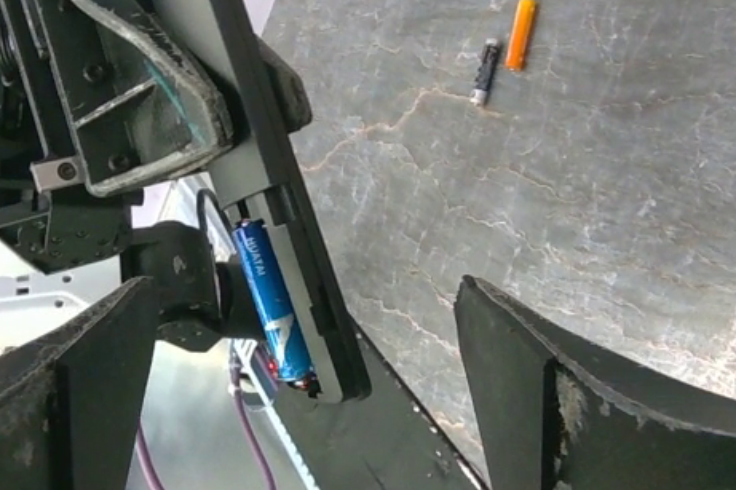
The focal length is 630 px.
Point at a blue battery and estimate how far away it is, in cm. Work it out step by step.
Location: (254, 245)
Endpoints: (245, 220), (299, 382)
Span in the image = √((299 − 245)² + (382 − 220)²) = 171 px
Real span ≈ 4.5 cm
Depth = focal length × real span ÷ span in the image = 630 × 4.5 ÷ 171 = 16.6 cm
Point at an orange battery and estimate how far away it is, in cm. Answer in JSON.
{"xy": [527, 5], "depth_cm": 37.7}
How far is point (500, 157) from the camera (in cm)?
38.5
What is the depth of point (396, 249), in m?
0.449
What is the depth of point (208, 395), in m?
0.635
